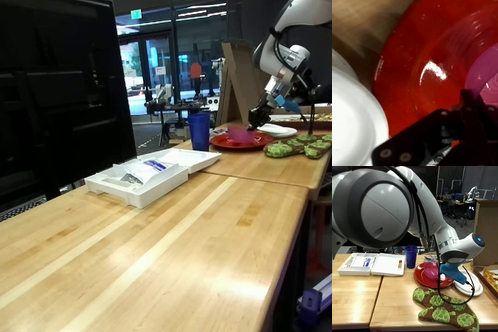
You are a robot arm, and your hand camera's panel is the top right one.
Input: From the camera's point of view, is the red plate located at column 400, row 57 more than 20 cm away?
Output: nope
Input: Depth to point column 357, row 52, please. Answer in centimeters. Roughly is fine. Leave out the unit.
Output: 15
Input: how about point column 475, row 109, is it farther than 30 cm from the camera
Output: nope
